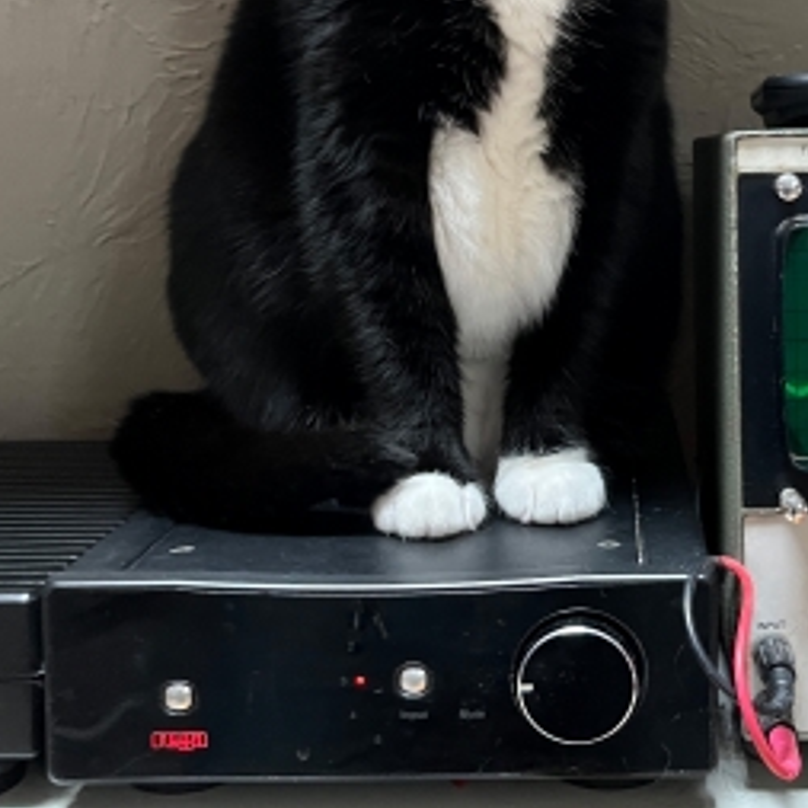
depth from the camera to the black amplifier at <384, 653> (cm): 51.6
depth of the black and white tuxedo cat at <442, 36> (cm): 62.3
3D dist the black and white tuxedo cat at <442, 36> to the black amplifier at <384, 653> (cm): 22.9
